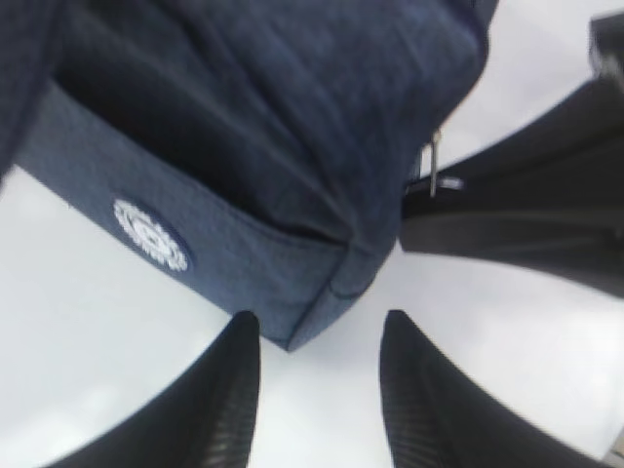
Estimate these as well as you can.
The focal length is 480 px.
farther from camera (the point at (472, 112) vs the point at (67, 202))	point at (472, 112)
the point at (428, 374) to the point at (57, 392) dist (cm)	18.0
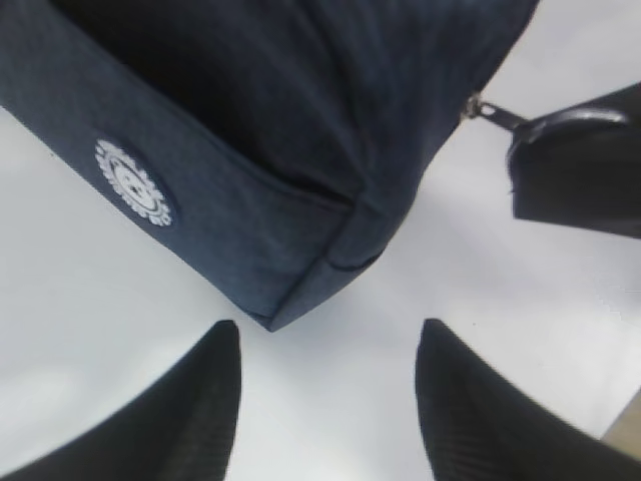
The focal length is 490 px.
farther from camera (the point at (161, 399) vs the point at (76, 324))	point at (76, 324)
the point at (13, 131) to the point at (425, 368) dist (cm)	20.6
